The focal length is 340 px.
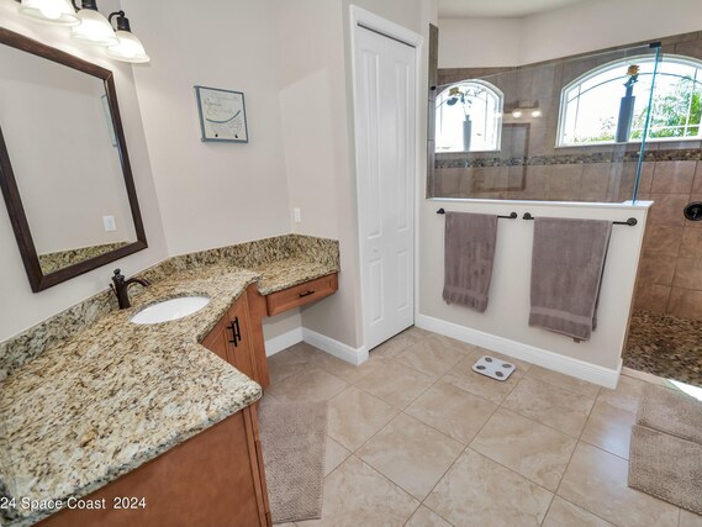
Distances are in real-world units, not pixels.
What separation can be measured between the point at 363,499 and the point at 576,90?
3009 millimetres

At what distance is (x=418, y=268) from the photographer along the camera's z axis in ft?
9.91

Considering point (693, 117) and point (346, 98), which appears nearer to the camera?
point (346, 98)

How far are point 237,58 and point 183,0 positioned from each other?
389 millimetres

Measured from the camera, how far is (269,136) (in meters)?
2.53

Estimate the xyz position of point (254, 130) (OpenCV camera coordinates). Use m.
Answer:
(-0.68, -0.95, 2.45)

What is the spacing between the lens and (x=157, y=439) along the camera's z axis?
2.68 feet

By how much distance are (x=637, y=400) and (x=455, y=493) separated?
4.58 ft

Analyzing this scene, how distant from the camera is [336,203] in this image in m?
2.37

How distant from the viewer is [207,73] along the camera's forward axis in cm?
218

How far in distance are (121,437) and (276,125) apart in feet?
7.40

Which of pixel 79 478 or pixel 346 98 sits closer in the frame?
pixel 79 478

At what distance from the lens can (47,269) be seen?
1.32 metres

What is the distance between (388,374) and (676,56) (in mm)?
3613

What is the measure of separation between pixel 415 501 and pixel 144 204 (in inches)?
82.4

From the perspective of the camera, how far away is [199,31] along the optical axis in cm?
212

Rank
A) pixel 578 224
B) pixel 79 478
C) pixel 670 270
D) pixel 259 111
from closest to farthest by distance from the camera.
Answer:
pixel 79 478, pixel 578 224, pixel 259 111, pixel 670 270

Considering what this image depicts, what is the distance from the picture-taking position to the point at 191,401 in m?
0.94

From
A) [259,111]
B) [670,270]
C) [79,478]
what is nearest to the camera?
[79,478]

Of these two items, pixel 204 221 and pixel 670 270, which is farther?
pixel 670 270

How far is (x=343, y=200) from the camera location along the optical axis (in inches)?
91.1

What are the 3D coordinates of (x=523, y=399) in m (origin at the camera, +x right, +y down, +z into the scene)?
(1.11, 0.87, 2.13)

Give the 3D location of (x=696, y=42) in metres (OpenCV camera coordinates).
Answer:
(2.84, -1.81, 2.65)
